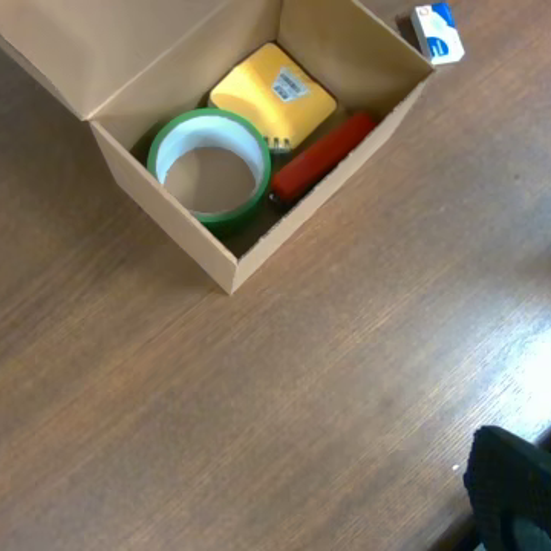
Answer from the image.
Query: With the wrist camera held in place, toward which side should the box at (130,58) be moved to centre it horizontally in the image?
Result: right
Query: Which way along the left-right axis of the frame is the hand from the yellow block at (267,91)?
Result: left
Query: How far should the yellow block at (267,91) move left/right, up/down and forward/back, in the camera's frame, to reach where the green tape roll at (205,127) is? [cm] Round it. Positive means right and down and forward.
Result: (-5, +4, -2)
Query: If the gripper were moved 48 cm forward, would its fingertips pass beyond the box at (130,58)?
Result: Yes
